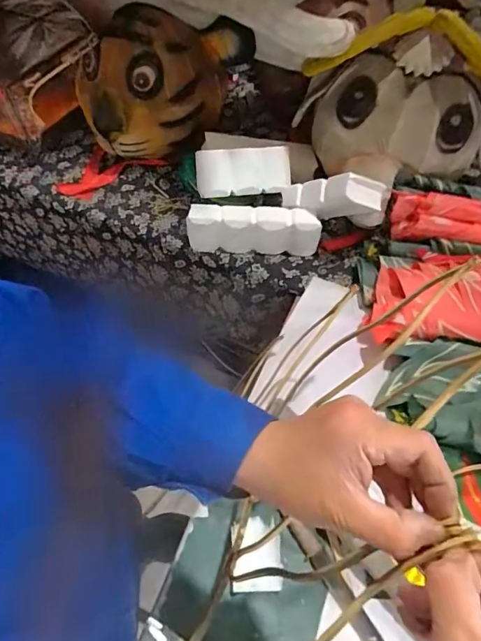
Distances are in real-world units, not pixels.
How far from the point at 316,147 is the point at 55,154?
0.71 meters

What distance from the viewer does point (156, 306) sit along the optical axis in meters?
1.19

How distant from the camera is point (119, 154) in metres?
1.07

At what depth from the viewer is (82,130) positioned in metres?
1.24

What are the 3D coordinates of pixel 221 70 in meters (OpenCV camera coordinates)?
(-0.048, -0.619, 1.017)

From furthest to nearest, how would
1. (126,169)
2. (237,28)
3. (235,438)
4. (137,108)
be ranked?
(126,169)
(137,108)
(237,28)
(235,438)

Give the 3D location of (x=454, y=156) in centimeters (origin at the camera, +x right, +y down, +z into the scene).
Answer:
(43.4, -33.9, 88.5)

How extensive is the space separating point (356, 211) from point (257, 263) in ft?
0.74

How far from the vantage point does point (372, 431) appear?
0.28 m

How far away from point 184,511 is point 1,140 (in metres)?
1.13

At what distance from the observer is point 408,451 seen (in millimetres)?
276

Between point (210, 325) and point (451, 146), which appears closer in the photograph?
point (451, 146)

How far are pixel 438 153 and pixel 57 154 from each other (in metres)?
0.95

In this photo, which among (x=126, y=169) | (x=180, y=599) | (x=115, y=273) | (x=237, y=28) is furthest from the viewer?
(x=115, y=273)

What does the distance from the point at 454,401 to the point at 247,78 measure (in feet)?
3.62

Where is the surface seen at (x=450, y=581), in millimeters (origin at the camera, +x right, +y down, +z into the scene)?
(105, 130, 242)

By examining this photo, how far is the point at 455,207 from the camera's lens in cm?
84.1

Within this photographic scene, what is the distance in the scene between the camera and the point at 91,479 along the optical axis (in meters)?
0.33

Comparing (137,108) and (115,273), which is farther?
(115,273)

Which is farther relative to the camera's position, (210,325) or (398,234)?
(210,325)

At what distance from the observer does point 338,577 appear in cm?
65.2

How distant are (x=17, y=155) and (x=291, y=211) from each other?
82.1 centimetres

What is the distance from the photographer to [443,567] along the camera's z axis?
0.25 metres
